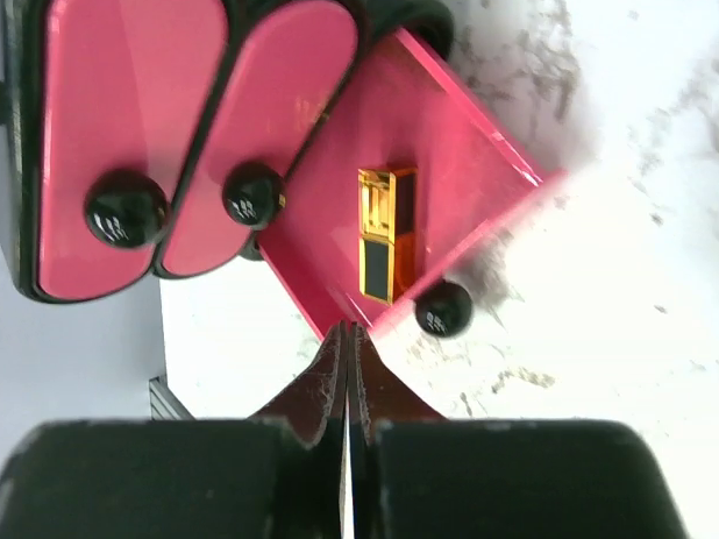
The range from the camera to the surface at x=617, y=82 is 18.3 cm.
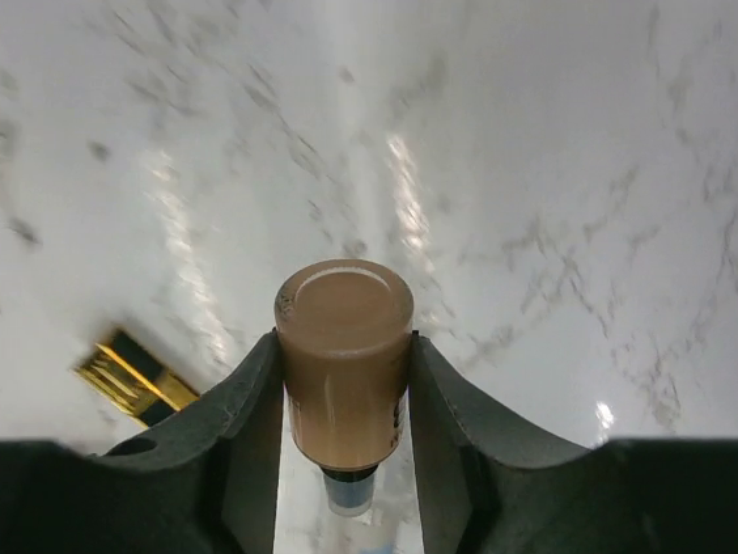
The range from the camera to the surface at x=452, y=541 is 8.0 cm.
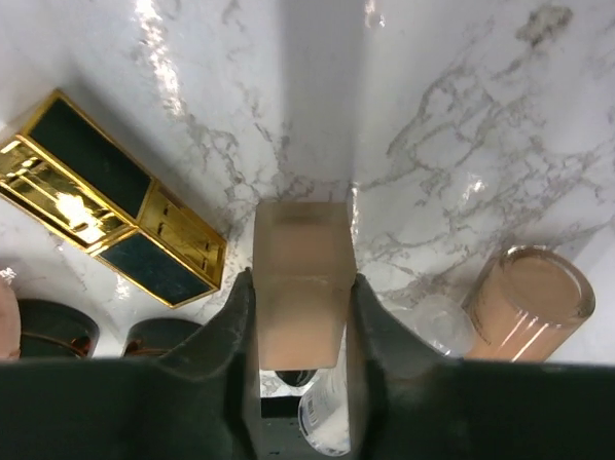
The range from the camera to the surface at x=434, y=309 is 17.2 cm.
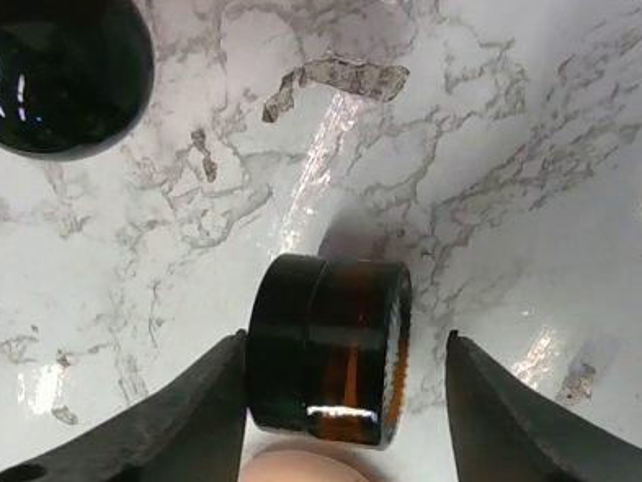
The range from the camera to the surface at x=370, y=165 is 16.6 cm.
